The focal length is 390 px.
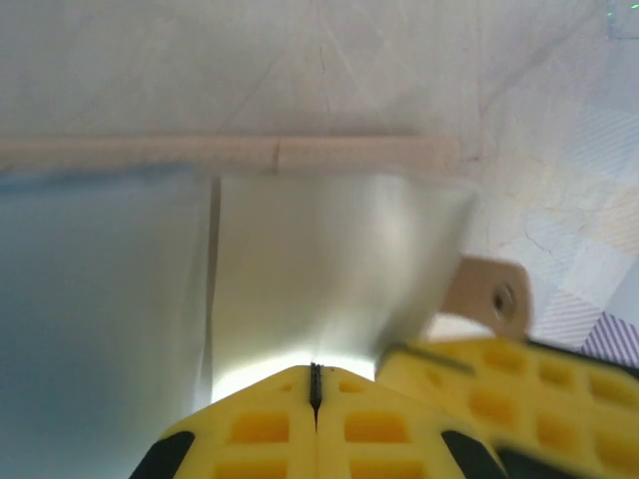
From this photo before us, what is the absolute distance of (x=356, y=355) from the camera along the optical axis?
12.5 centimetres

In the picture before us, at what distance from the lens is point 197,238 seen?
3.12 inches

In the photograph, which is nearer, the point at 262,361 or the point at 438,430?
the point at 438,430

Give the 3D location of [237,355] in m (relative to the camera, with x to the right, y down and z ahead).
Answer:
(-0.020, 0.029, 0.100)

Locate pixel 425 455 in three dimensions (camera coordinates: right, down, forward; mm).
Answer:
(16, 31, 56)

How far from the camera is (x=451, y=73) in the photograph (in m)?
0.106

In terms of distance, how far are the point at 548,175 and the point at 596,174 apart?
7.1 centimetres

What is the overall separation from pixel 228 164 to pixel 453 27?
69 millimetres

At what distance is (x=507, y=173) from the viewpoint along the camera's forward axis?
0.154 m

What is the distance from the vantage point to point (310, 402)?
0.071 metres

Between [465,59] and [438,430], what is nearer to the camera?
[438,430]

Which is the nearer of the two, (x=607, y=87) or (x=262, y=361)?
(x=262, y=361)

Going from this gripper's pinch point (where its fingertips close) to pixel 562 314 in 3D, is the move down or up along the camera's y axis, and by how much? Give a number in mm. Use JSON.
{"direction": "down", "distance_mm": 32}

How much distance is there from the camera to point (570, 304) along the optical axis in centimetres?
35.7

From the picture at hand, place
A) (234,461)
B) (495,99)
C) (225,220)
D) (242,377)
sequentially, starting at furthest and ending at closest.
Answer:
(495,99) > (242,377) > (225,220) > (234,461)

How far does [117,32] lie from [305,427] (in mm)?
66

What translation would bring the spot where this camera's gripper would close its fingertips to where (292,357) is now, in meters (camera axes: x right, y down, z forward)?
(-0.007, -0.002, 0.019)

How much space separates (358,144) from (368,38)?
23 mm

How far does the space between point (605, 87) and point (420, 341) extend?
156 mm

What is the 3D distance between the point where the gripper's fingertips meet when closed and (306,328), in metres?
0.021

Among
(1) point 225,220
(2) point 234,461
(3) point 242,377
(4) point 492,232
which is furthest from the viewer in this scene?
(4) point 492,232

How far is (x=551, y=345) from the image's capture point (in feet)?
0.360

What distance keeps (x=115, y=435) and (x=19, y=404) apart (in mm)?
23

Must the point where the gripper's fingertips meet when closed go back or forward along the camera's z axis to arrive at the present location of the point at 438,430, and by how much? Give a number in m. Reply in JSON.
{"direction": "back", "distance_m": 0.031}

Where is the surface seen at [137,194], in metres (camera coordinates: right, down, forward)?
(-0.031, -0.008, 0.068)

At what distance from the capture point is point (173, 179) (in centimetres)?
7.1

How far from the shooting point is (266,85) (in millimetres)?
74
